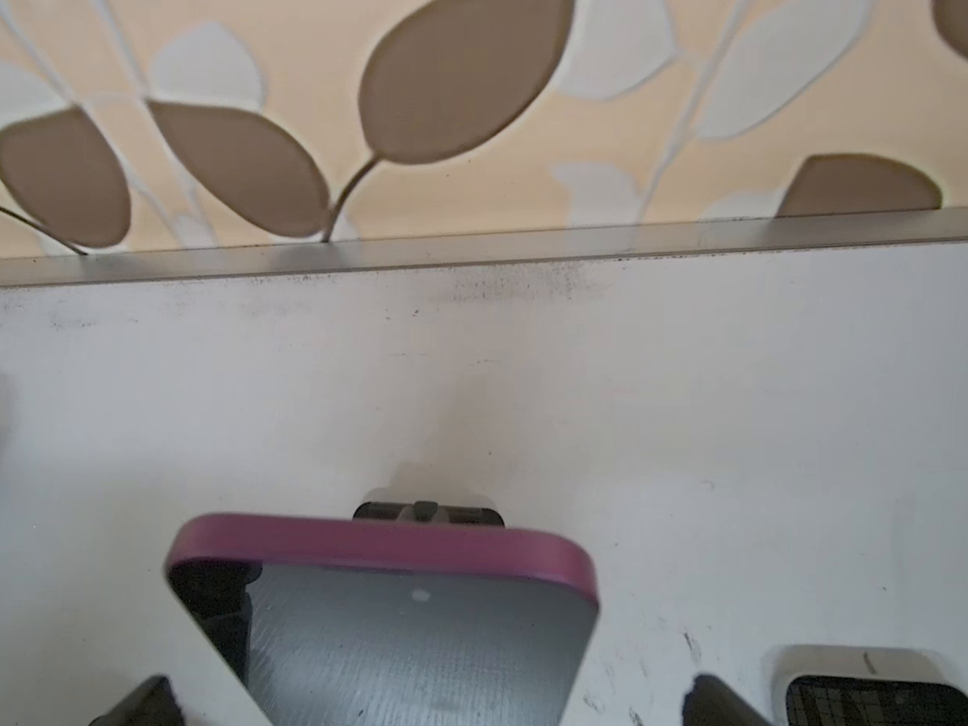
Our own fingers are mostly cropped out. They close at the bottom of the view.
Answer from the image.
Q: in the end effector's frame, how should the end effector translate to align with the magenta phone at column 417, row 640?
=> Roughly 0.1 in to the left and 0.4 in up.
